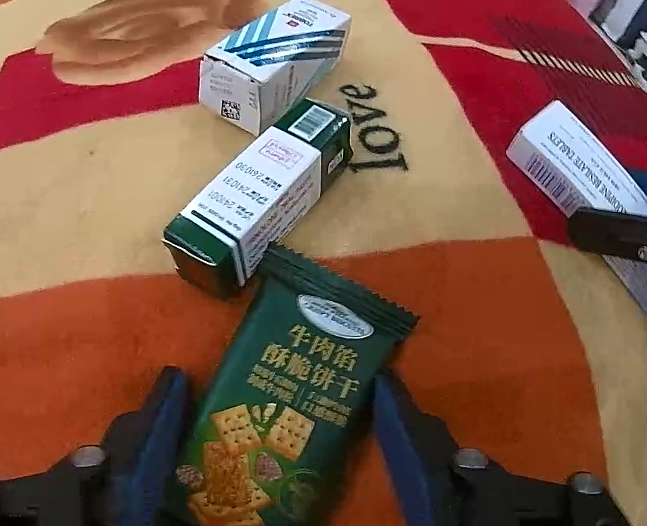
1. Estimate the extra distance from the camera to pixel (574, 354) compared with pixel (458, 465). Measure in centimetres. Leave out the unit.
5.5
2. Report the depth difference of pixel (149, 125) with respect to pixel (51, 338). Measure in centimetres. Leave out the unit.
4.3
3. Camera-to-pixel (291, 204) range, in centimetres? Leave out the unit.
13.1
4. Along the viewing direction, how far away is pixel (250, 361), in centimetres? Leave out the unit.
11.2
